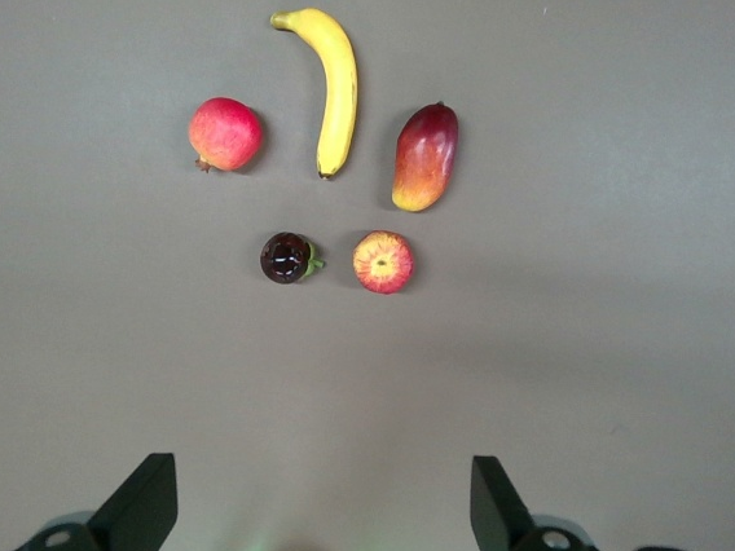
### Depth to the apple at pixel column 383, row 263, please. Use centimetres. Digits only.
57.2

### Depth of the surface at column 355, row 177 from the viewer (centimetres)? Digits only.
61.8

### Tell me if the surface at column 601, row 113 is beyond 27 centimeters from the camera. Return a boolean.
True

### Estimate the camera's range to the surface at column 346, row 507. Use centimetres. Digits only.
70.3

